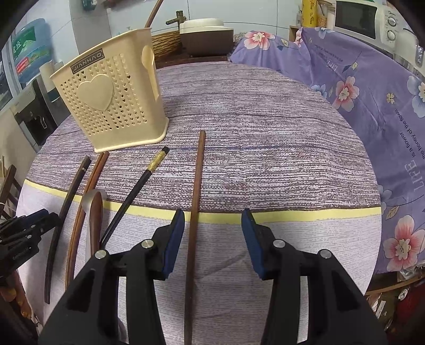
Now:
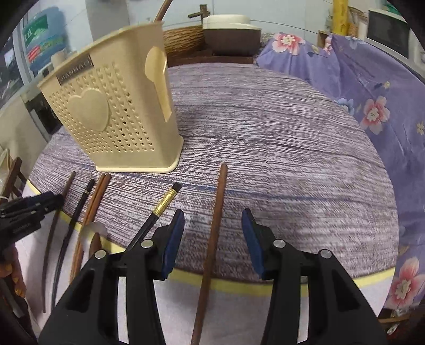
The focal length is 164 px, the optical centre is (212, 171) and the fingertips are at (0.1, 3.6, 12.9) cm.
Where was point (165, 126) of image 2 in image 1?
[154, 104]
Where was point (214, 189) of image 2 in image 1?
[195, 148]
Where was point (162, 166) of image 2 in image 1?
[152, 137]
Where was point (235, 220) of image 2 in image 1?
[214, 166]
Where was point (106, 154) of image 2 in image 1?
[105, 133]
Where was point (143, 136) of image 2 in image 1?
[138, 110]
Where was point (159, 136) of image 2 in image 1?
[151, 109]
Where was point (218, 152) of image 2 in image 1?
[197, 124]
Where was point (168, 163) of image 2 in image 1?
[157, 134]
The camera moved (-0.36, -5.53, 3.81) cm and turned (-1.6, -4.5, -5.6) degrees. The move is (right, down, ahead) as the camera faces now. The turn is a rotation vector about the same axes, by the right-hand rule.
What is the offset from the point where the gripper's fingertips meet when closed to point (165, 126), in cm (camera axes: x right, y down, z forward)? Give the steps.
Match in image 1: (154, 104)
Lens distortion: too large to triangulate
Estimated depth ≈ 15.2 cm
Right of the camera ≈ -4.7 cm
Down from the camera ≈ -4.4 cm
Offset = (right, down, depth) - fingertips = (-4.7, -4.4, 15.2) - (0.1, 3.6, 12.9) = (-4.8, -8.0, 2.3) cm
Would closing now pinch that exact spot? no
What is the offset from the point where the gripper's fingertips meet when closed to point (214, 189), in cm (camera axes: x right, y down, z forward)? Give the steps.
Match in image 1: (195, 148)
Lens distortion: small
With the camera's turn undone = (195, 148) rotated by (1.6, 4.5, 5.6) degrees = (210, 143)
Disparity in y = 143 - 189 = -46 px
Pixels from centre = 143 - 171 = -28 px
Depth = (focal length * move down - pixels from centre * move ahead) / disparity = (164 * (-5.53) - (-28) * 3.81) / (-46) = (-906.92 - (-106.68)) / (-46) = -800.24 / (-46) = 17.4 cm
Right of the camera = (x - centre x) * depth / focal length = (214 - 212) * 17.4 / 164 = 0.2 cm
Down from the camera = (y - centre y) * depth / focal length = (189 - 171) * 17.4 / 164 = 1.9 cm
Offset = (right, down, depth) - fingertips = (0.2, 1.9, 17.4) - (0.1, 3.6, 12.9) = (0.1, -1.7, 4.5) cm
Would closing now pinch that exact spot? no
